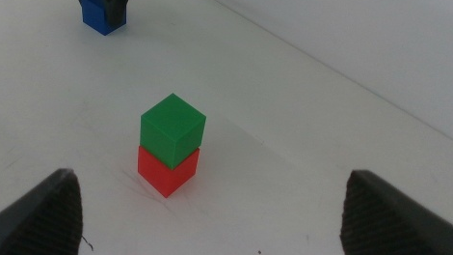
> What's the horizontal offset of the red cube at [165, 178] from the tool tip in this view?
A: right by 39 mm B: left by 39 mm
B
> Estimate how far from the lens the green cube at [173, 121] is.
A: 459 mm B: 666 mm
A
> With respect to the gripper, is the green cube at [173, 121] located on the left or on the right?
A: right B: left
B
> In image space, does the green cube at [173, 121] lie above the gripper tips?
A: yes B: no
A
